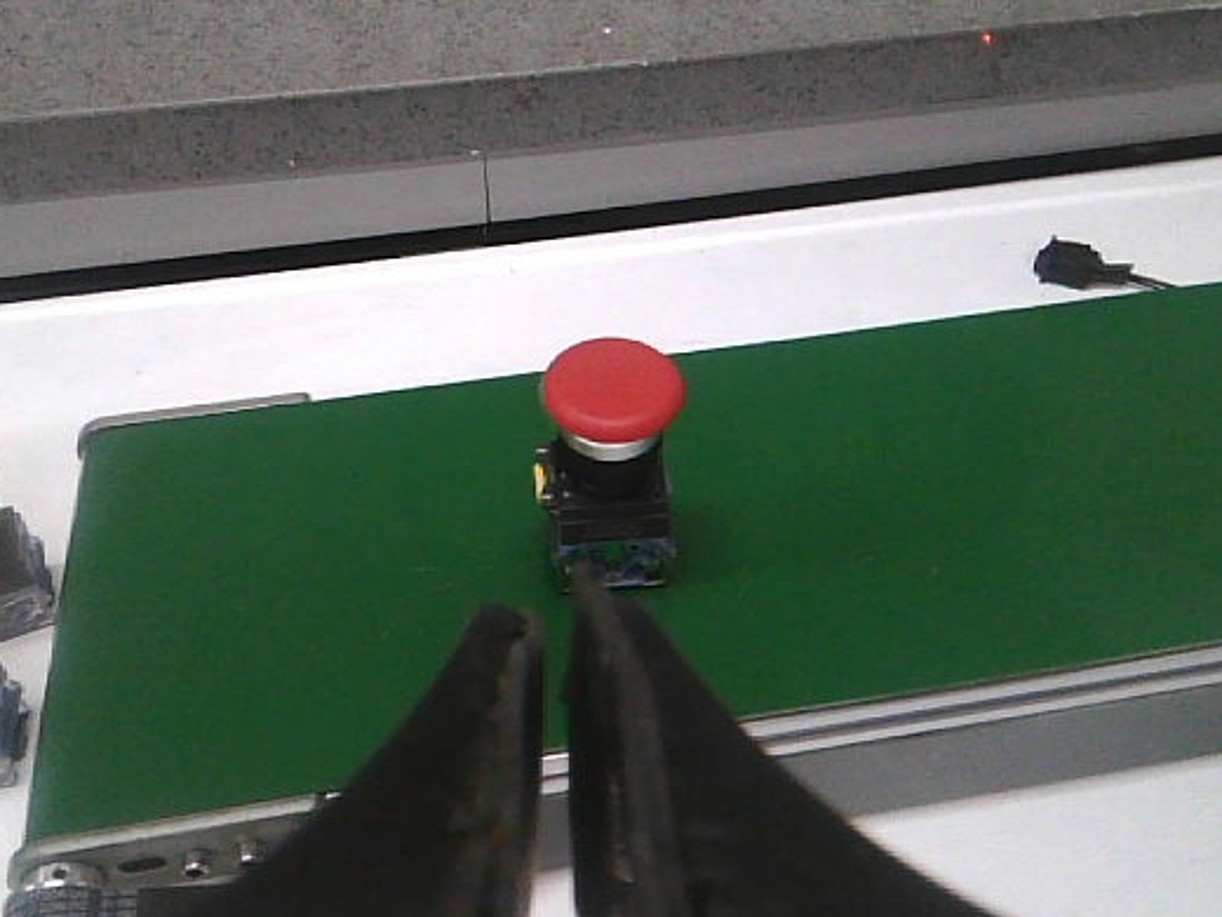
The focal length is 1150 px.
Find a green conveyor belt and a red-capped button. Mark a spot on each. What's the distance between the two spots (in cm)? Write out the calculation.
Green conveyor belt: at (1002, 494), depth ≈ 37.4 cm
Red-capped button: at (614, 389), depth ≈ 31.5 cm
Difference across the image ≈ 13.3 cm
Depth difference = 37.4 - 31.5 = 5.9 cm
Distance = √(difference across the image² + depth difference²) = √(13.3² + 5.9²) = 14.5 cm
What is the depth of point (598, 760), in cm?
10.4
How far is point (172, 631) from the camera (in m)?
0.343
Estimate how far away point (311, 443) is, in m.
0.396
